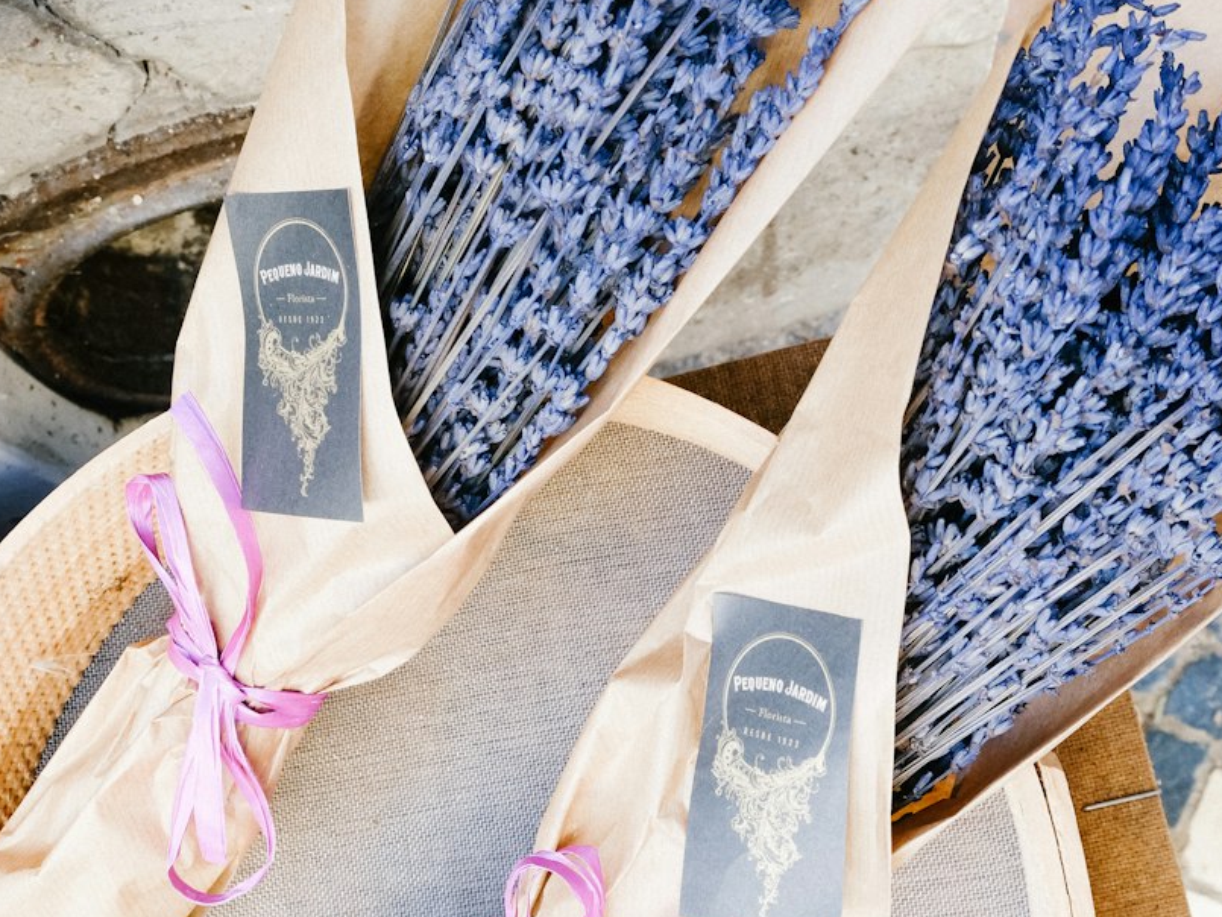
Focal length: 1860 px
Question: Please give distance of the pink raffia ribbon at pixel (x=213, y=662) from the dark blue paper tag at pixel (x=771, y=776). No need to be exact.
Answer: ~15 centimeters

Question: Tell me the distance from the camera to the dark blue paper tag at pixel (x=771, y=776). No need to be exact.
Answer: Estimated at 45 centimeters.

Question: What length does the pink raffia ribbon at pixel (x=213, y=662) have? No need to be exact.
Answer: It measures roughly 13 centimeters.

